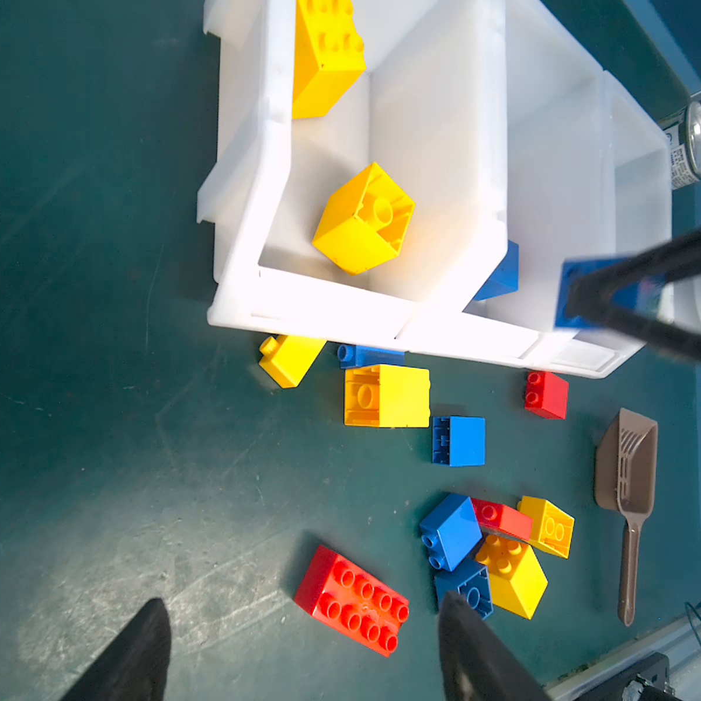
how long the yellow lego at (385, 390) in real life
(Unit: centimeters) Format: JSON
Answer: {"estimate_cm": 4.7}
Quick check: how far is the yellow lego at (385, 390) from the yellow brick at (552, 527)? (Unit: centimeters) Format: JSON
Answer: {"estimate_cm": 21.3}
Width across the blue brick at (451, 531), please. (Unit: centimeters) Format: JSON
Answer: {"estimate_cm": 4.3}
Which object, the blue brick at (451, 531) or the yellow lego at (385, 390), has more distance to the camera? Format: JSON
Answer: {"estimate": "blue brick"}
